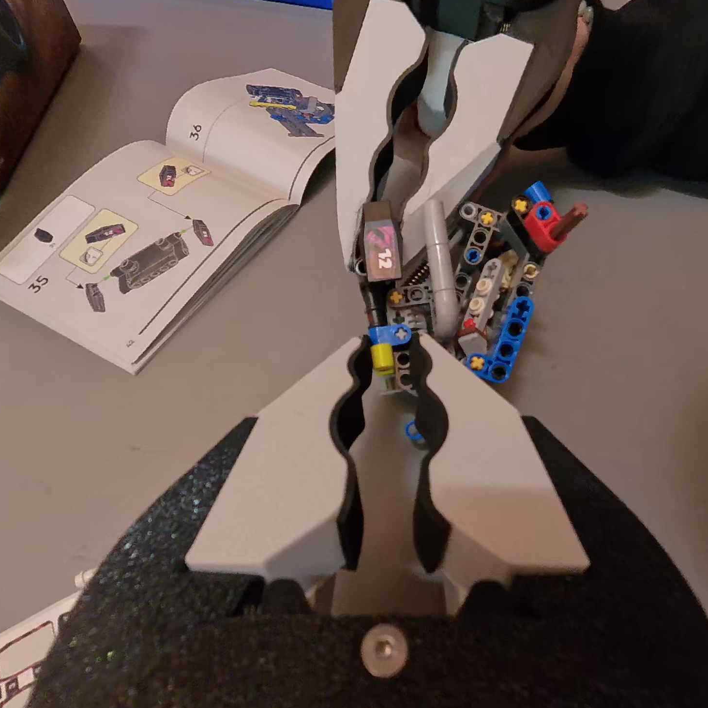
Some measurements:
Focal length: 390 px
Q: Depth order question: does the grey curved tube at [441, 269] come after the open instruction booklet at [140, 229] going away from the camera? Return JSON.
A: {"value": false}
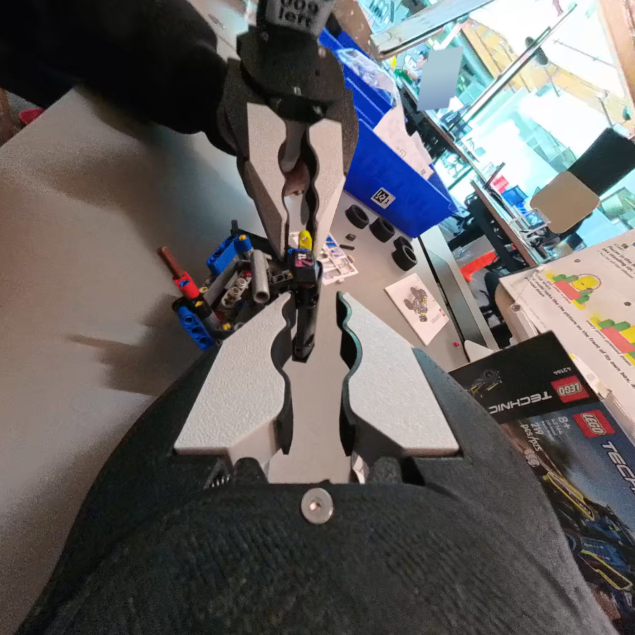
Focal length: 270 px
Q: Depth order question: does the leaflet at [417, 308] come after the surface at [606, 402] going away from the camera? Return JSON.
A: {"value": true}
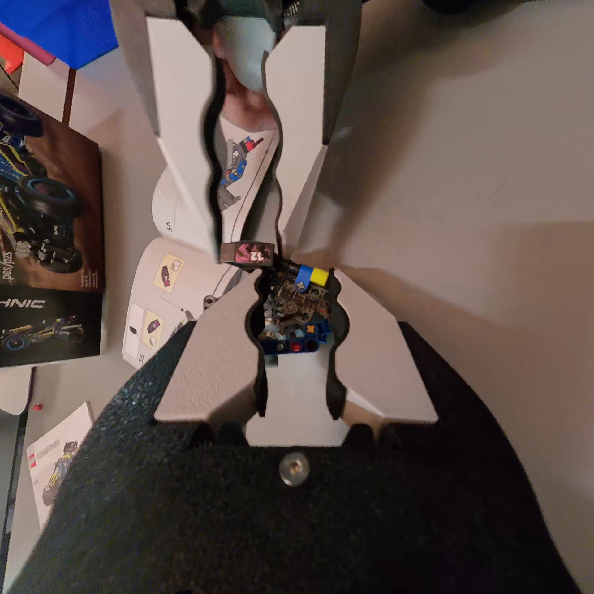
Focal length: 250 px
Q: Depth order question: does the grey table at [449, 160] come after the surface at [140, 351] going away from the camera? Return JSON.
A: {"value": false}
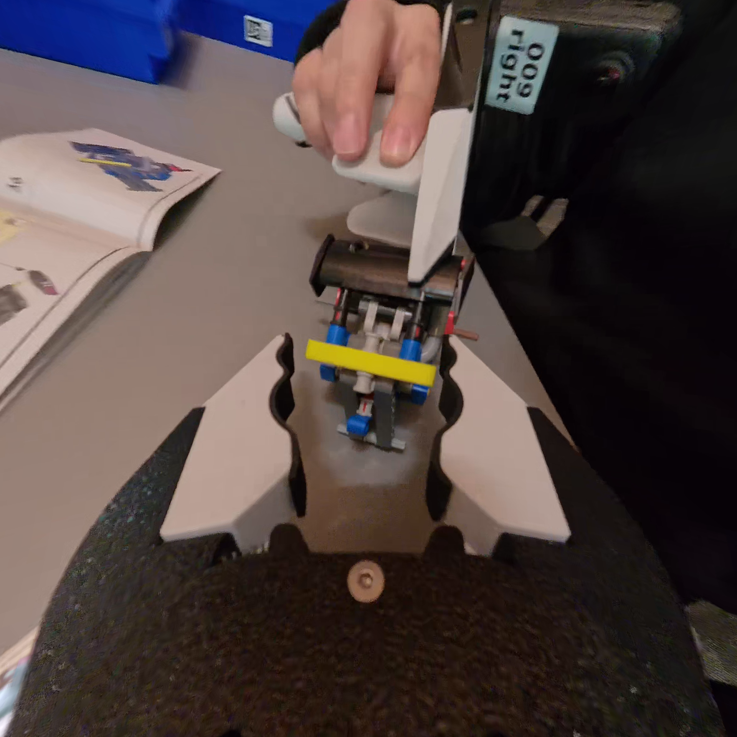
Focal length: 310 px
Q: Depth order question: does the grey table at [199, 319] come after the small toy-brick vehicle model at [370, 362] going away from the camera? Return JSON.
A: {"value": true}
